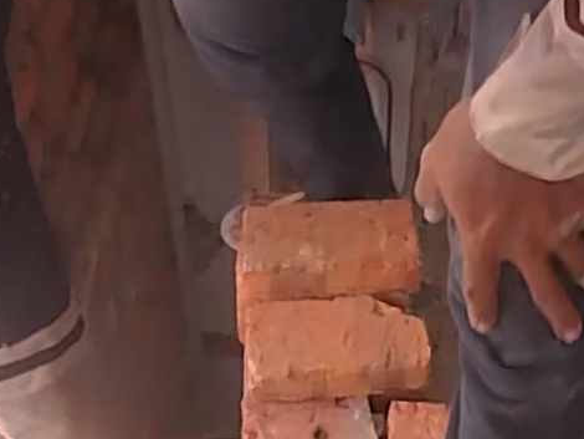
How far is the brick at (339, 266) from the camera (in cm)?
98.7
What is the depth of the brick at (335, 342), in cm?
95.1
